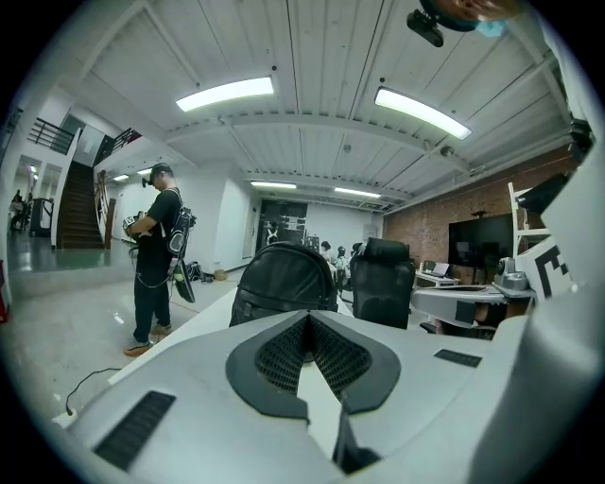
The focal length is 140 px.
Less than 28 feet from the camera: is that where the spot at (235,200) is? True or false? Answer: true
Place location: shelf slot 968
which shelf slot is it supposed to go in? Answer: It should go in shelf slot 968.
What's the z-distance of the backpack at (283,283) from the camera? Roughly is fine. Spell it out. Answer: one foot
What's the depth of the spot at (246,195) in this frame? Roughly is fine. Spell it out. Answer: thirteen feet
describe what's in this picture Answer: A fisheye view of a bright white workspace with a person in dark clothes standing on the left, a black bag and office chair in the middle, and a brick wall on the right.
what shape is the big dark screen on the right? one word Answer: Rectangular
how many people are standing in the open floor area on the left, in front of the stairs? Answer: Just one
